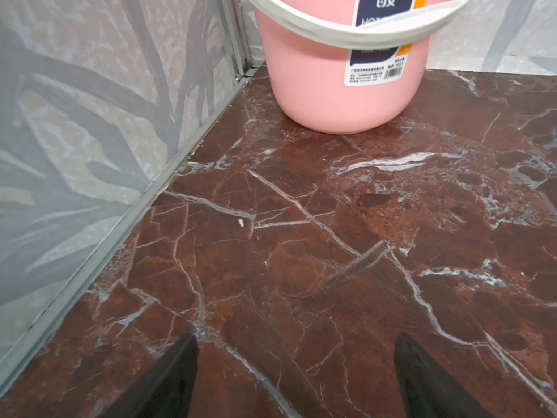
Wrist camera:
1. Depth check: is the spot at pixel (495,413) in front of the spot at pixel (444,71) from the camera's point of view?
A) Yes
B) No
A
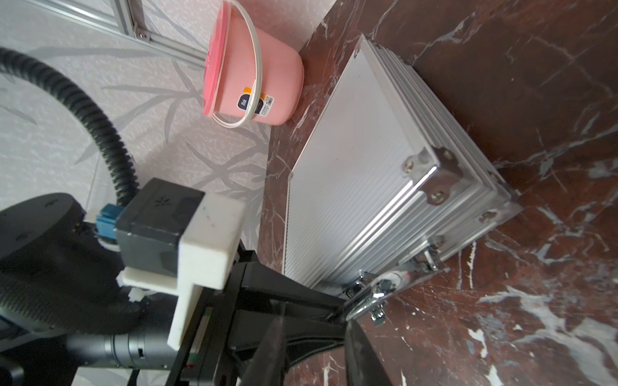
2. Depth check: is the spot at pixel (482,71) in front of the spot at pixel (264,141) from the camera's point of view?
A) Yes
B) No
A
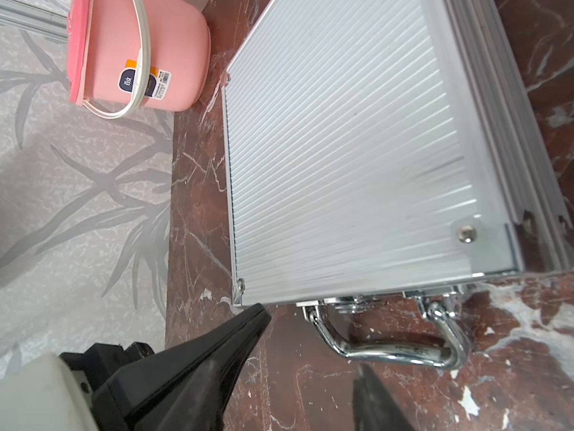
3. Depth check: is the spot at pixel (456,105) in front of the spot at pixel (249,93) from the camera's point of view?
A) Yes
B) No
A
